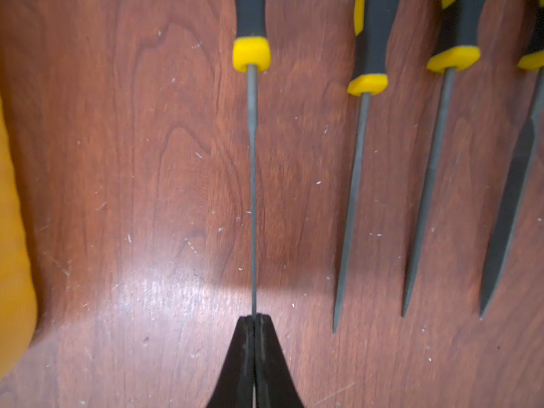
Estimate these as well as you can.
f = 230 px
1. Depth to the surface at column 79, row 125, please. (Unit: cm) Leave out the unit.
10.5
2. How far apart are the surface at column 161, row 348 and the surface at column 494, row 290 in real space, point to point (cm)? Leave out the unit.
18.1
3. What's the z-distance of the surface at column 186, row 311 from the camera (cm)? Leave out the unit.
12.3
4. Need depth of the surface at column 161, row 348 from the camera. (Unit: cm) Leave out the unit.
12.6
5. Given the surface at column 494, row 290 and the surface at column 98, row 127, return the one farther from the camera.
surface at column 494, row 290
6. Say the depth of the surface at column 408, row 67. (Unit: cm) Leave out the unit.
11.0
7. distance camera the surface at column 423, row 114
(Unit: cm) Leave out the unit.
11.4
